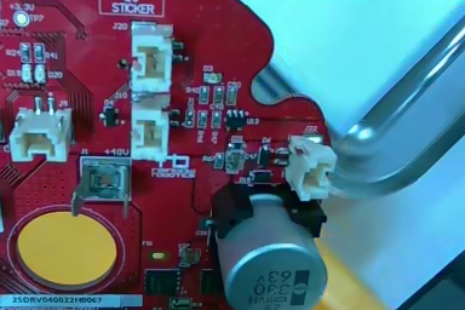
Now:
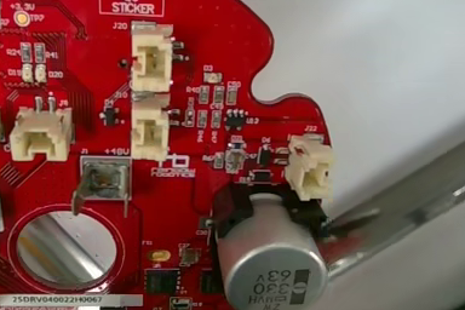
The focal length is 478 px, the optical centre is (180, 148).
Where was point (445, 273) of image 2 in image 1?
out of view
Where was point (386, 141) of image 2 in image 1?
out of view
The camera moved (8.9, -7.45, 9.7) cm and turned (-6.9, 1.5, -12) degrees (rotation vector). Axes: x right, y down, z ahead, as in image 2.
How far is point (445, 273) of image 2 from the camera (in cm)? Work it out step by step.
Same point in image 1: out of view, so can't triangulate
Estimated depth: about 12.3 cm
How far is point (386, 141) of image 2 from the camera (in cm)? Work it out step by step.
Same point in image 1: out of view, so can't triangulate
Estimated depth: about 13.1 cm
